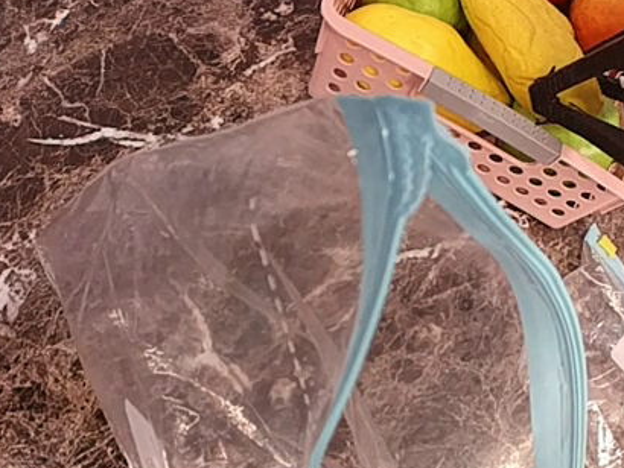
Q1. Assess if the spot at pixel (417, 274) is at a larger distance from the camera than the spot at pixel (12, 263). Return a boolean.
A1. true

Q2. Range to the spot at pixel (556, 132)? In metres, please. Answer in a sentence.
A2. The camera is 0.267 m from the spot at pixel (556, 132).

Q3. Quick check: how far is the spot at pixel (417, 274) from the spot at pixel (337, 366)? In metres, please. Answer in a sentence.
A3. It's about 0.073 m.

